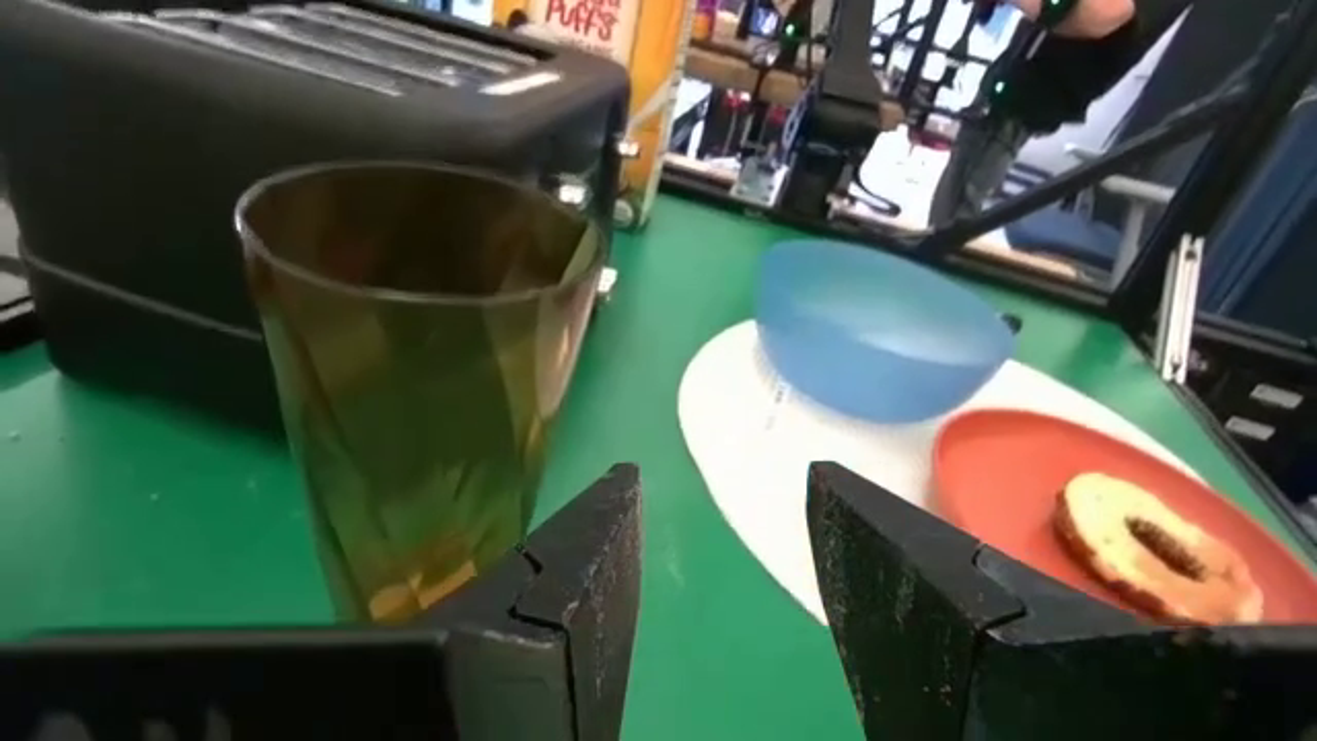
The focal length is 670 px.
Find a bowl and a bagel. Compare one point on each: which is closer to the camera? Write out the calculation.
Bowl: pixel (852, 299), depth ≈ 50.4 cm
Bagel: pixel (1182, 577), depth ≈ 33.8 cm
Comparison: 33.8 < 50.4
Answer: bagel
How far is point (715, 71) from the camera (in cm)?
191.1
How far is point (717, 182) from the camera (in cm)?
78.4
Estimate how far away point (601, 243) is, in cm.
17.7
